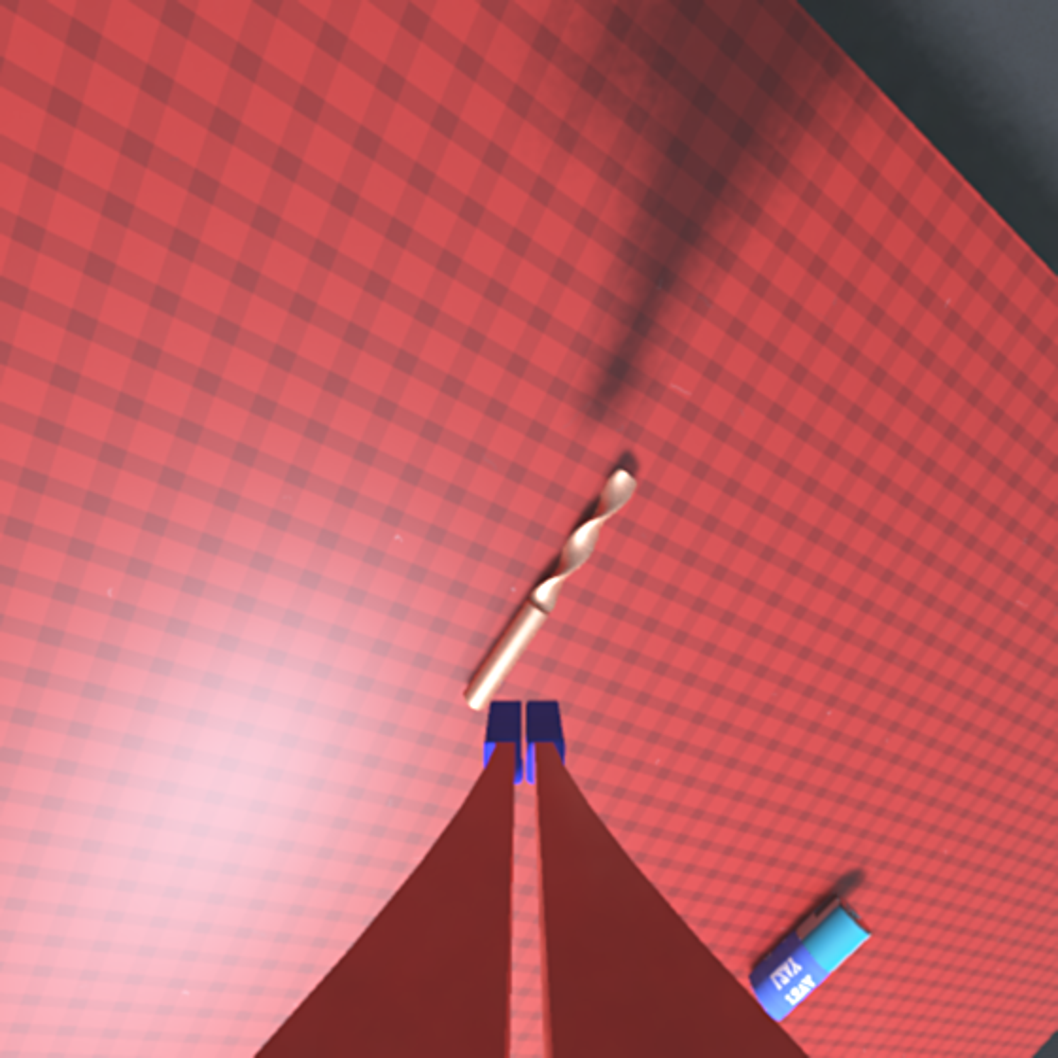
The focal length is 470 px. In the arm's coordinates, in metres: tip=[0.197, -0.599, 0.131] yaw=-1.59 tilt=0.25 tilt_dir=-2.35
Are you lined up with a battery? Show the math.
Battery: at (807, 955)
Going straight down, the gripper lands at: (487, 590)
Gap right in the image ≈ 0.167 m
Gap up in the image ≈ -0.221 m
Image right, in the arm's axes = (cos(yaw), sin(yaw)) = (cos(-1.59), sin(-1.59)) = (-0.019, -1.000)
Image up, in the arm's axes = (-sin(yaw), cos(yaw)) = (1.000, -0.019)
Move = gap right × image right + gap up × image up = 0.167 × (-0.019, -1.000) + (-0.221) × (1.000, -0.019) = (-0.224, -0.163) m
New position = tip + move = (0.197, -0.599) + (-0.224, -0.163) = (-0.027, -0.762) m
Length of the move = √((-0.224)² + (-0.163)²) = 0.277 m
Lined up (within 0.02 m)? 0.277 ≥ 0.02, so no
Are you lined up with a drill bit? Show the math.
Drill bit: at (546, 596)
Going straight down, the gripper lands at: (487, 590)
Gap right in the image ≈ 0.020 m
Gap up in the image ≈ -0.001 m
Image right, in the arm's axes = (cos(yaw), sin(yaw)) = (cos(-1.59), sin(-1.59)) = (-0.019, -1.000)
Image up, in the arm's axes = (-sin(yaw), cos(yaw)) = (1.000, -0.019)
Move = gap right × image right + gap up × image up = 0.020 × (-0.019, -1.000) + (-0.001) × (1.000, -0.019) = (-0.001, -0.020) m
New position = tip + move = (0.197, -0.599) + (-0.001, -0.020) = (0.196, -0.619) m
Length of the move = √((-0.001)² + (-0.020)²) = 0.02002 m
Lined up (within 0.02 m)? 0.02002 ≥ 0.02, so no
